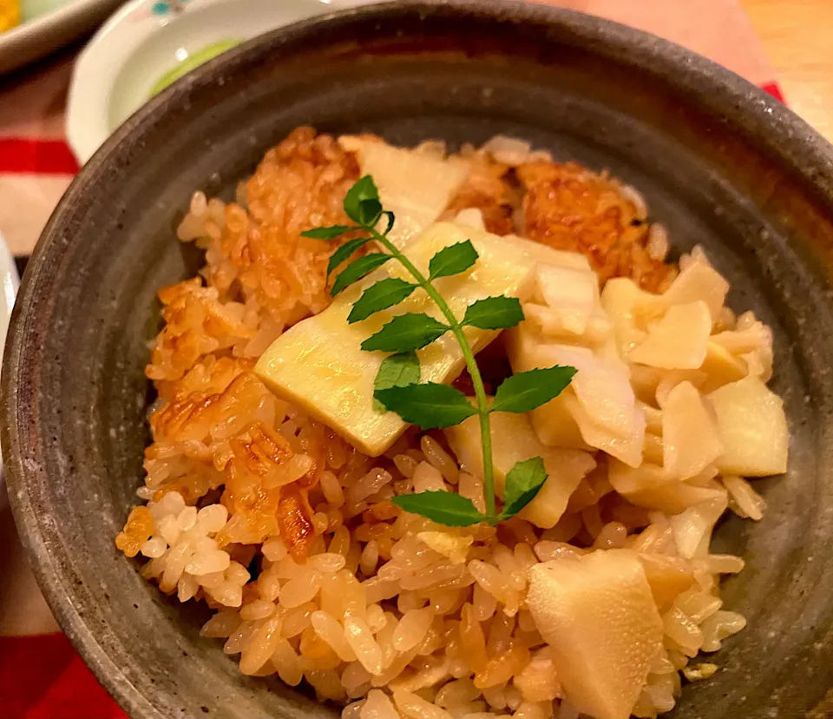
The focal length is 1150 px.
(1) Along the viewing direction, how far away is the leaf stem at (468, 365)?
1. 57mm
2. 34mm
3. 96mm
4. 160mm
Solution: 4.
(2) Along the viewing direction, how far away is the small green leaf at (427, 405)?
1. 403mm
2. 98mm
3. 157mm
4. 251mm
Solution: 3.
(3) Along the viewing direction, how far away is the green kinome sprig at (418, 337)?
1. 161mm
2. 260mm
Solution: 1.
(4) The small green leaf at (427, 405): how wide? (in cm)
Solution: 0.6cm
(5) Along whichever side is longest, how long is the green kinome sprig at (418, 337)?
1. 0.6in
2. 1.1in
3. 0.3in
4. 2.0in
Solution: 4.
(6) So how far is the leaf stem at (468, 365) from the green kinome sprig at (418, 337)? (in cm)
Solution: 0.8cm
